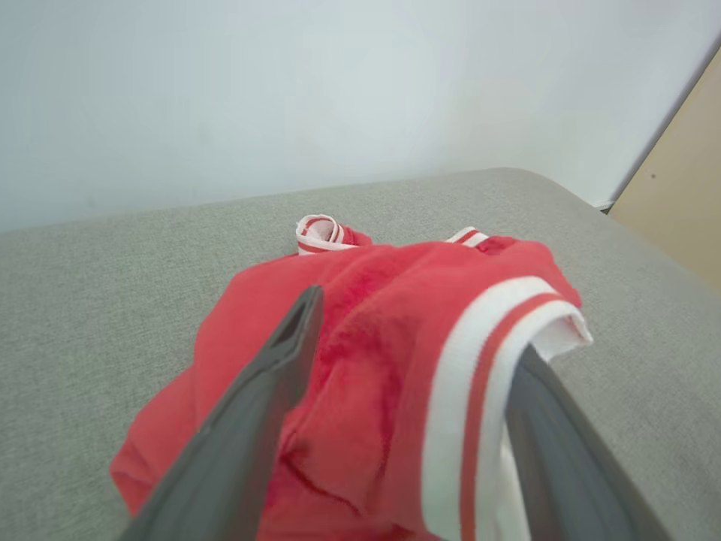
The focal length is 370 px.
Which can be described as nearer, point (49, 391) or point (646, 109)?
point (49, 391)

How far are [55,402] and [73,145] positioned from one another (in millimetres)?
310

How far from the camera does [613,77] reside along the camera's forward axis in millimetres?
740

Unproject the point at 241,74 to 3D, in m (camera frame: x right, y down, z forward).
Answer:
(-0.130, -0.217, 0.418)

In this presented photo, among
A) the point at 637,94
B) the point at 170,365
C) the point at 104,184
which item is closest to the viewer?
the point at 170,365

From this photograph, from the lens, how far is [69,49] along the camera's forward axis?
335 mm

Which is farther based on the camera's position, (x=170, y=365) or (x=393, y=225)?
(x=393, y=225)

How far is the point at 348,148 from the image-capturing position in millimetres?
542

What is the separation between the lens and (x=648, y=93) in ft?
2.74

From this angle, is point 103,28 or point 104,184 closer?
point 103,28

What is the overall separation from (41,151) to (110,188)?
6.6cm

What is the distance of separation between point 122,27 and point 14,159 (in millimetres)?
161

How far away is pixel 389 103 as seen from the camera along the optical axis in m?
0.53

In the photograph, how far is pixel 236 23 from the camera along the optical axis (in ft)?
1.27

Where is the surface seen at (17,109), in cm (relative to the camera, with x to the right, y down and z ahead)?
(-30.5, -14.4, 34.0)

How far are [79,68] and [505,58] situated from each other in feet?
1.88

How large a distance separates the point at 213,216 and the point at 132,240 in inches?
2.56

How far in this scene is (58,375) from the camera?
18.4 cm

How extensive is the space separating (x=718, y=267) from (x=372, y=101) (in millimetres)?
932

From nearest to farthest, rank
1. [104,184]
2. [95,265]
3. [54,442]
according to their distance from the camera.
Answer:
[54,442]
[95,265]
[104,184]

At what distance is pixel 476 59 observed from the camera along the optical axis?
0.56m

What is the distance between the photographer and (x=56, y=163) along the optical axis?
380 mm

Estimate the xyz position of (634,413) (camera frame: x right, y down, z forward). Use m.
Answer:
(0.204, 0.107, 0.244)
